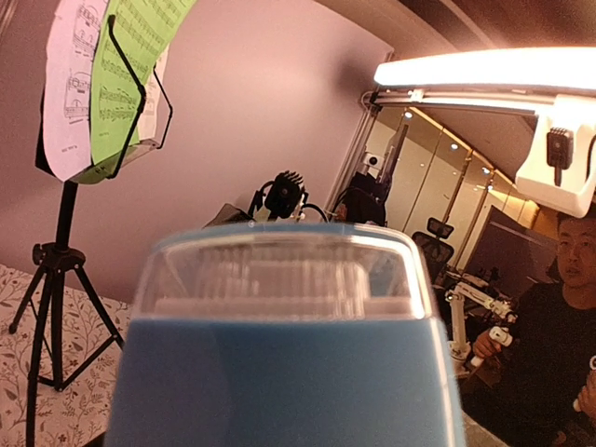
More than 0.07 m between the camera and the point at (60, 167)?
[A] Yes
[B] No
A
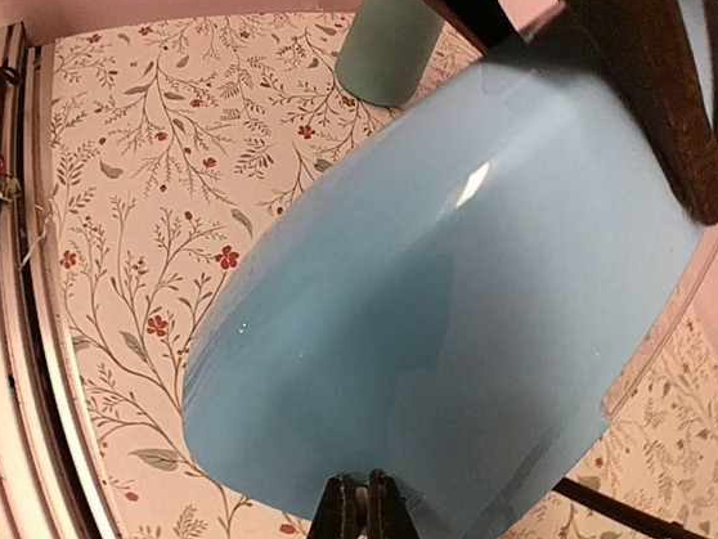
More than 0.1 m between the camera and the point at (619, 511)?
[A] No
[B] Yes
B
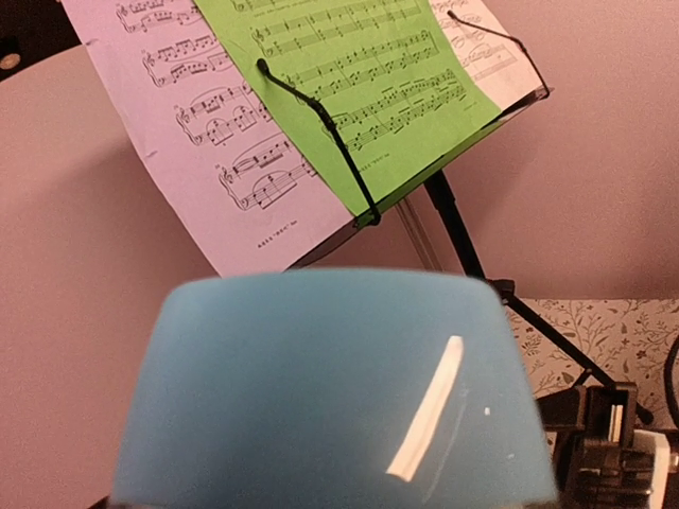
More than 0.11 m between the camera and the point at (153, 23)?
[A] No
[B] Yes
B
